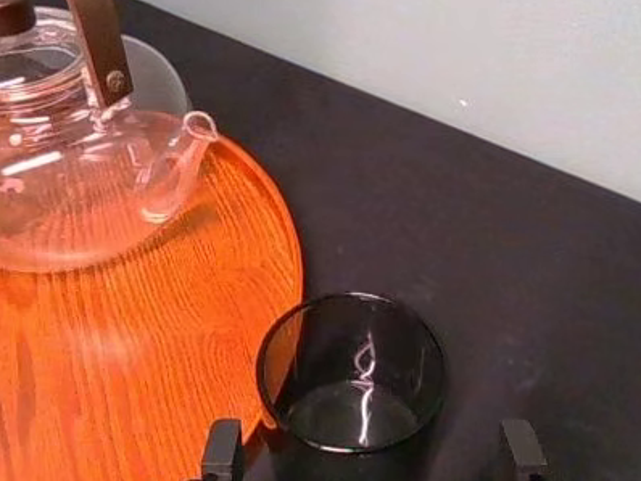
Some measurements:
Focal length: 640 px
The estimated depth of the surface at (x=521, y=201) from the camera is 14.1 inches.
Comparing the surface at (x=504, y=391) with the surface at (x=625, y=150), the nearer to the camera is the surface at (x=504, y=391).
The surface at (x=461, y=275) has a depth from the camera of 12.6 inches.
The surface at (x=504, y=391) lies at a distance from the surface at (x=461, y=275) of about 2.7 inches.
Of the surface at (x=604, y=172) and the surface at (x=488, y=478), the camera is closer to the surface at (x=488, y=478).
